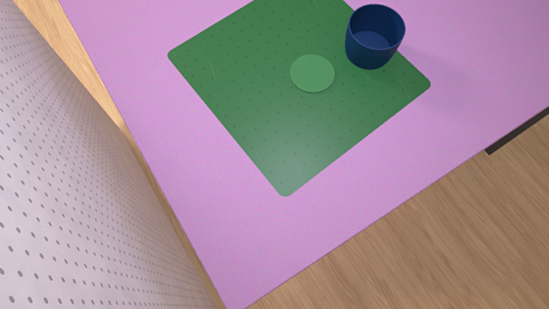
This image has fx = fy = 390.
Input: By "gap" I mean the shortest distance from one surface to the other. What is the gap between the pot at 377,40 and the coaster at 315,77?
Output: Around 0.043 m
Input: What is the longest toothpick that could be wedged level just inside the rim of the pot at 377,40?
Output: Around 0.120 m
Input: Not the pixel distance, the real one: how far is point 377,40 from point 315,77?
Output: Around 0.184 m
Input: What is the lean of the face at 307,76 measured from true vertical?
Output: Around 90 deg
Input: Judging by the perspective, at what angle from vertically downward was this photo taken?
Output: Around 22 deg
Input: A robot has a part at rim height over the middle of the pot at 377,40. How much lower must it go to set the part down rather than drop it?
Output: Around 0.081 m
